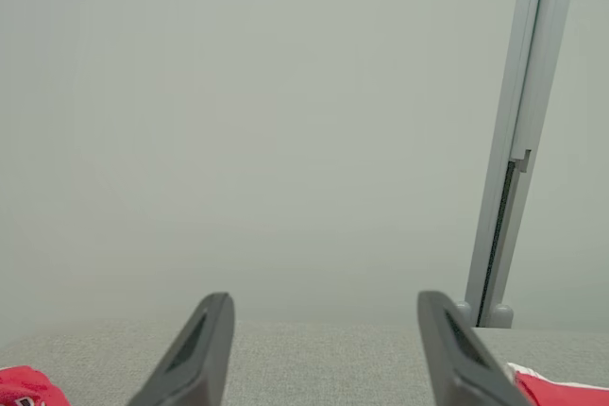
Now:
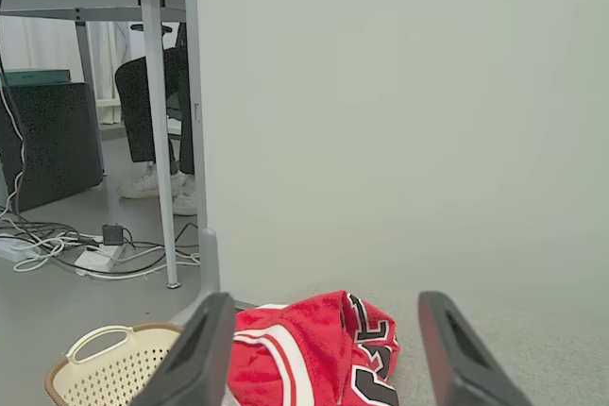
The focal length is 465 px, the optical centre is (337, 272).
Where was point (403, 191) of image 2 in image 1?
[147, 203]
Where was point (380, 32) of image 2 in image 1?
[78, 27]
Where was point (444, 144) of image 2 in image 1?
[179, 149]
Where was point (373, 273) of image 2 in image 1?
[136, 298]
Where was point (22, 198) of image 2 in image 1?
out of view
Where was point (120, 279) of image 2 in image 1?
out of view
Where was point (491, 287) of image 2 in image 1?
[263, 291]
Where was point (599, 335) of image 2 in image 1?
[327, 338]
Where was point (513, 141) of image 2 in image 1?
[249, 139]
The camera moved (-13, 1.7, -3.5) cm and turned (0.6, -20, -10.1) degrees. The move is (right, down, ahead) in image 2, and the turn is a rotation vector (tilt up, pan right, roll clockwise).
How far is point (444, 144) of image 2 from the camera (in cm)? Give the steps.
In image 1: (179, 149)
Lens distortion: small
Corrected for the turn = (179, 149) rotated by (-0.6, 20, 10.1) degrees = (368, 149)
Parallax in x = 368 − 444 = -76 px
Pixels from centre = 368 − 337 = 31 px
Depth = (focal length × move right − pixels from centre × move ahead) / parallax = (465 × (-13) − 31 × (-3.5)) / (-76) = (-6045 − (-108.5)) / (-76) = -5936.5 / (-76) = 78.1 cm
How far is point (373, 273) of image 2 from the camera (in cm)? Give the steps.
In image 1: (136, 298)
Lens distortion: small
Corrected for the turn = (136, 298) rotated by (-0.6, 20, 10.1) degrees = (307, 281)
Parallax in x = 307 − 373 = -66 px
Pixels from centre = 307 − 337 = -30 px
Depth = (focal length × move right − pixels from centre × move ahead) / parallax = (465 × (-13) − (-30) × (-3.5)) / (-66) = (-6045 − 105) / (-66) = -6150 / (-66) = 93.2 cm
